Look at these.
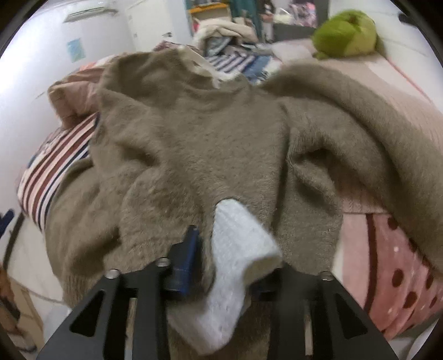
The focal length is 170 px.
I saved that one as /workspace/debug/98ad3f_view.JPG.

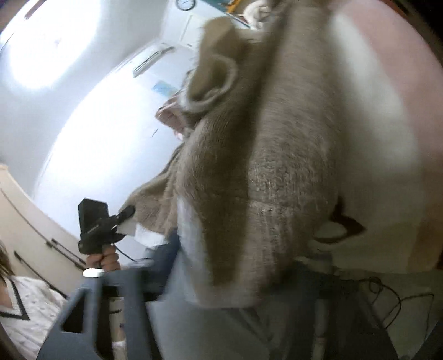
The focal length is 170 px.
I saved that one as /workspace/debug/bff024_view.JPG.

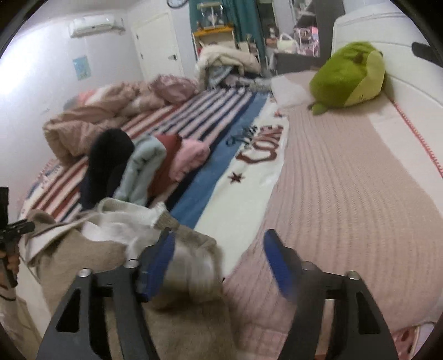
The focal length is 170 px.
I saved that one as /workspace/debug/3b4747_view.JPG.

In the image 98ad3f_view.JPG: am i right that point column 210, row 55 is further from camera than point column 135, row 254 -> Yes
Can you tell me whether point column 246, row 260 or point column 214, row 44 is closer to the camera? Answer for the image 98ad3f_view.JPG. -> Point column 246, row 260
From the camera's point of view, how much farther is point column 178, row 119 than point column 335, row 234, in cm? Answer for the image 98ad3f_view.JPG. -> ~16 cm
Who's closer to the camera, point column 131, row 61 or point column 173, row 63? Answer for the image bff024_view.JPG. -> Point column 131, row 61
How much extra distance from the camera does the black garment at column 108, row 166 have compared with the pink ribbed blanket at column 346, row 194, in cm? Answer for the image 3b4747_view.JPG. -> ~14 cm
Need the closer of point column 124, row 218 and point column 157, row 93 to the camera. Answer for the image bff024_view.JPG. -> Point column 124, row 218
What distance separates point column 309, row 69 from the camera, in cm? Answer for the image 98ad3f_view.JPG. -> ~14 cm
